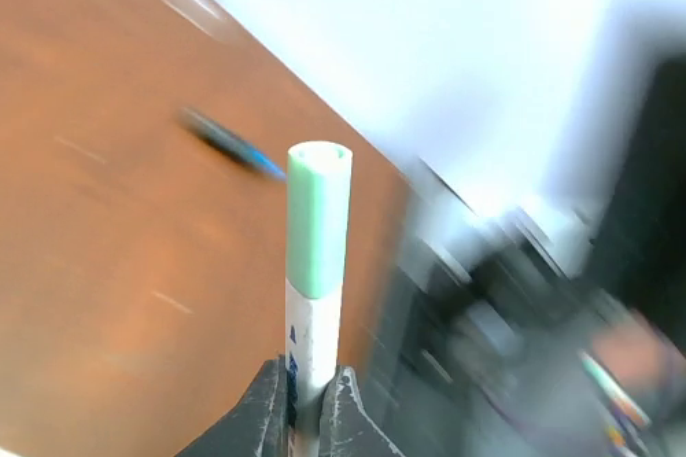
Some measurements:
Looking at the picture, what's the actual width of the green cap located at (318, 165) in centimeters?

Approx. 1.3 cm

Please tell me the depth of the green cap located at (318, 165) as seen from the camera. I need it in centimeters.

Approx. 10.6 cm

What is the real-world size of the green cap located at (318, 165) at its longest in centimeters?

Approx. 3.3 cm

